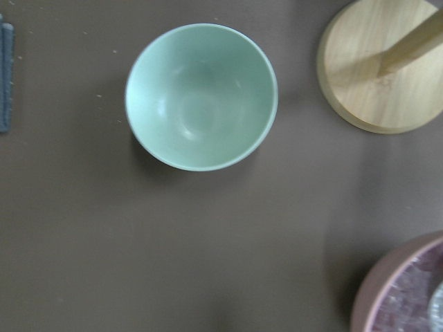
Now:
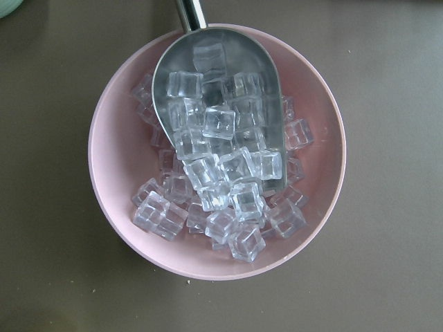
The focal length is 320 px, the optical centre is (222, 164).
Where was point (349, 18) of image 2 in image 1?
out of view
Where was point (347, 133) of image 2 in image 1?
out of view
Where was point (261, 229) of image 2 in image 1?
out of view
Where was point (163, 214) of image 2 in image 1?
out of view
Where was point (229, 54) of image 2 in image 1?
out of view
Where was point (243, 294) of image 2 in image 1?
out of view
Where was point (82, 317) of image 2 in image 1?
out of view
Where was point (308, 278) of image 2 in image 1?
out of view
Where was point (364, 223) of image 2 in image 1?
out of view
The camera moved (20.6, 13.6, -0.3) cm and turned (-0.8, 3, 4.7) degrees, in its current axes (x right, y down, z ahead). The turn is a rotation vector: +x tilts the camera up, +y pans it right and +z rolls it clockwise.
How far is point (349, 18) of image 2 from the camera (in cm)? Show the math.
Match in image 1: out of view, so can't triangulate
Depth by eye ≈ 35.7 cm
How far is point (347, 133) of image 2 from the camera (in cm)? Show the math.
Match in image 1: out of view, so can't triangulate
Depth by eye ≈ 35.2 cm
